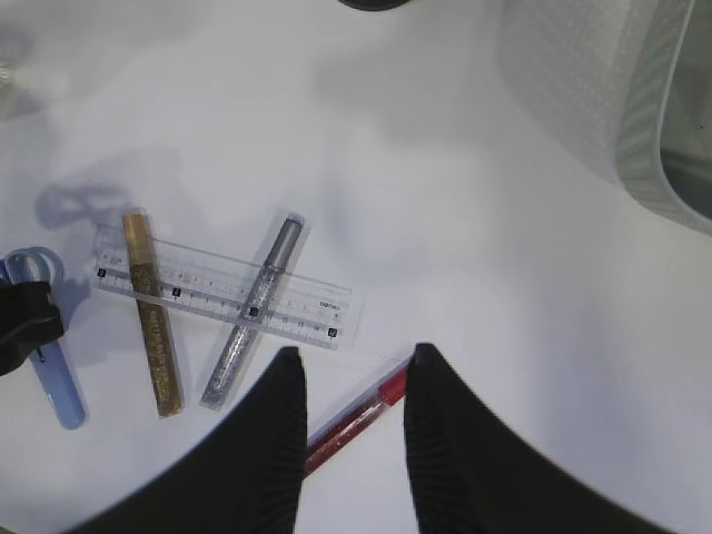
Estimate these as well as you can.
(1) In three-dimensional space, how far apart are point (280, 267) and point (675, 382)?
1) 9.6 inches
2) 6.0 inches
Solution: 1)
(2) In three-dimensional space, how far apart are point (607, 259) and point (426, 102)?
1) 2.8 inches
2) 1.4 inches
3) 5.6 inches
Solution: 3)
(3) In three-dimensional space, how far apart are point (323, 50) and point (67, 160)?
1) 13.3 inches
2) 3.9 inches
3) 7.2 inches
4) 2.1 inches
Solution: 3)
